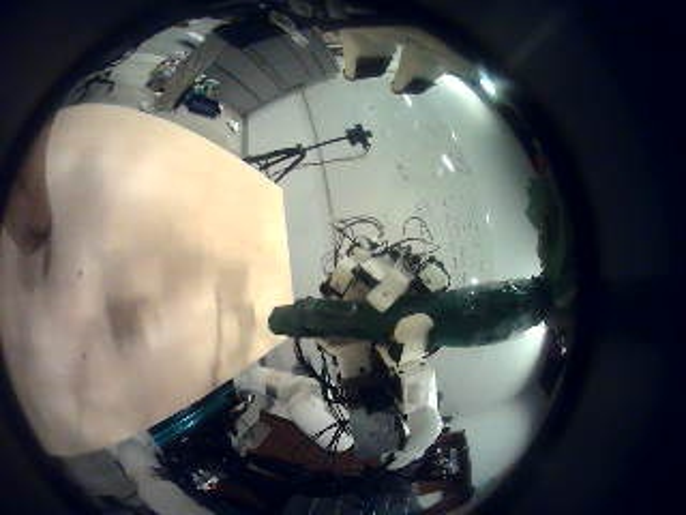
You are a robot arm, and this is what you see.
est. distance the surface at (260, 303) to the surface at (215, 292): 17.9 centimeters.
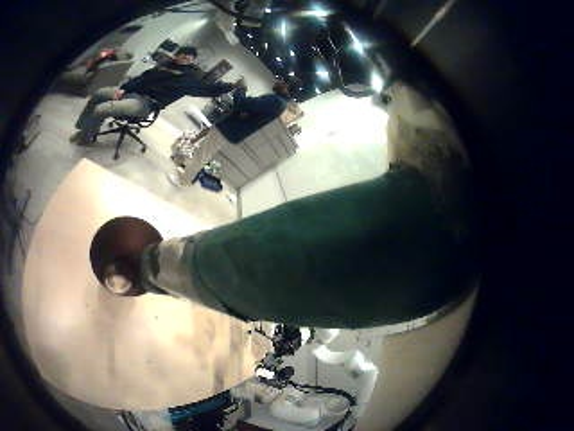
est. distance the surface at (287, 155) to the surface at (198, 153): 142.9 centimeters.
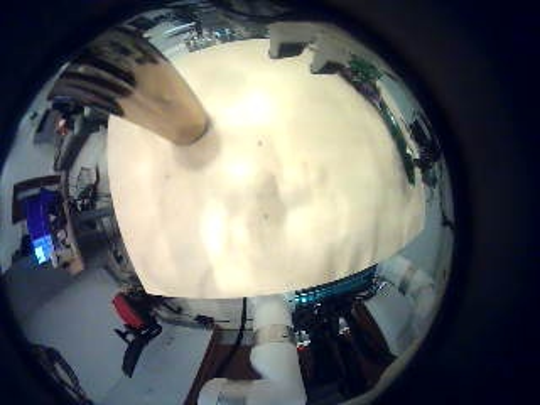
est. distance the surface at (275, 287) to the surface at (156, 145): 42.1 centimeters.
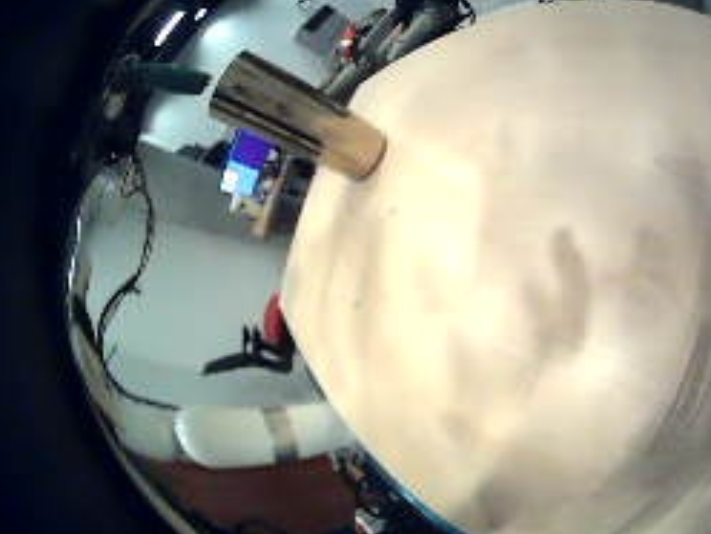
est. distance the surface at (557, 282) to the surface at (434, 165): 17.1 centimeters.
